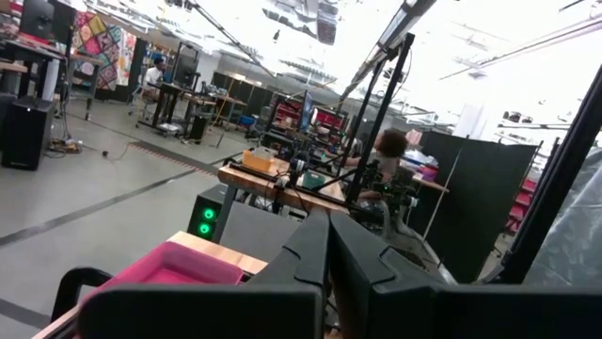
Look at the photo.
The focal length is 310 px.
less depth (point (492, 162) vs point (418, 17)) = point (418, 17)
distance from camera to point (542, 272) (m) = 2.25
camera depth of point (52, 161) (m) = 3.06
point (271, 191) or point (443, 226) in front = point (271, 191)
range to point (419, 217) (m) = 4.32
